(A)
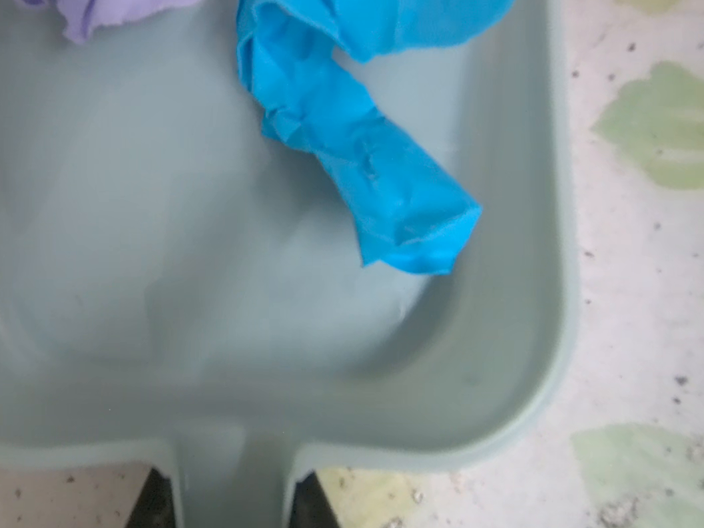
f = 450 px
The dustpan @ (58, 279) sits 3 inches from the camera.
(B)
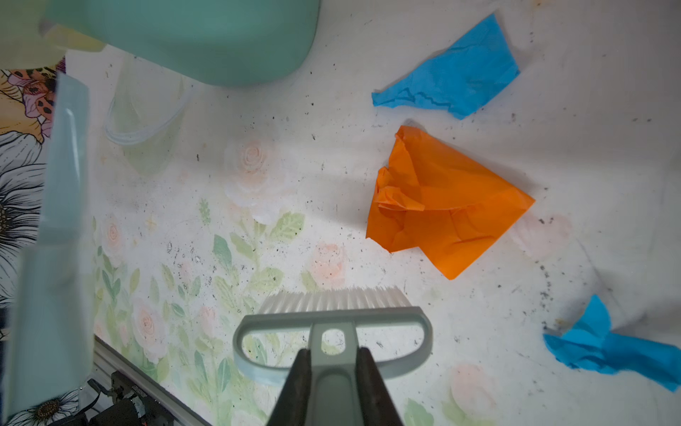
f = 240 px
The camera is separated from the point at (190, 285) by 14 inches.
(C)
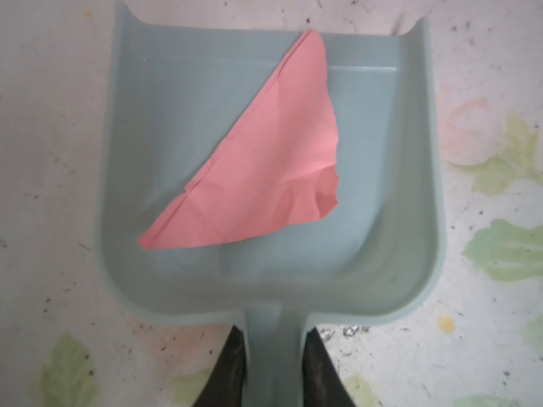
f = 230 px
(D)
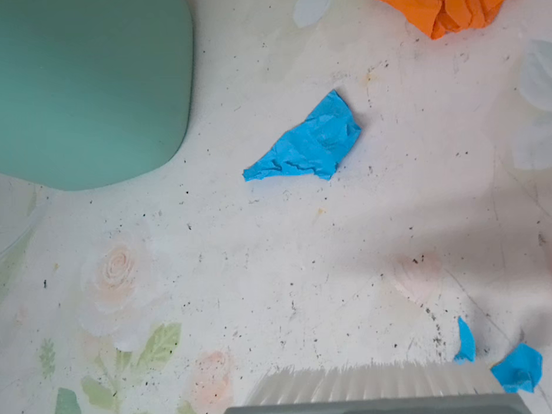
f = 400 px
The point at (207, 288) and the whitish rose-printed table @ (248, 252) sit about 2 inches from each other.
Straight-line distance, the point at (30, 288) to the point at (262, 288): 11 inches.
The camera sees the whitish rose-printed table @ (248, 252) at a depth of 13 inches.
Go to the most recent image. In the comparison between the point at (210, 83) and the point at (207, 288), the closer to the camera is the point at (207, 288).
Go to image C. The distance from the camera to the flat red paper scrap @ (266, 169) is 4 inches.
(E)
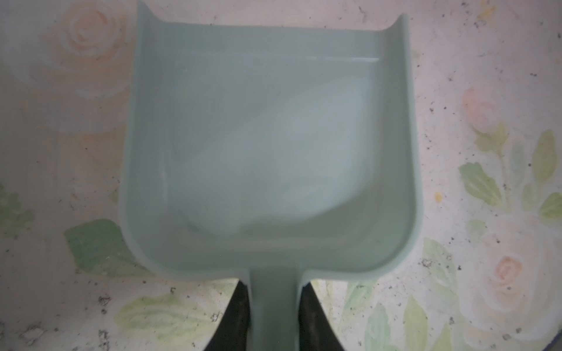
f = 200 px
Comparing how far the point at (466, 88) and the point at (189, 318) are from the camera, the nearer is the point at (189, 318).
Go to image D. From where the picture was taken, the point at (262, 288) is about 12 inches away.
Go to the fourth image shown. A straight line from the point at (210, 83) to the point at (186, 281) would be 7 inches long.
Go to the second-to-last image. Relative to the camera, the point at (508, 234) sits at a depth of 8 inches.
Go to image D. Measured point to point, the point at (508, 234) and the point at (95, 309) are 14 inches apart.
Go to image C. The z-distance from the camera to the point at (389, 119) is 4 inches.
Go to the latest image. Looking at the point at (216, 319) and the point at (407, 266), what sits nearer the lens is the point at (216, 319).
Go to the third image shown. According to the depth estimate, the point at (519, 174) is 4 inches from the camera.
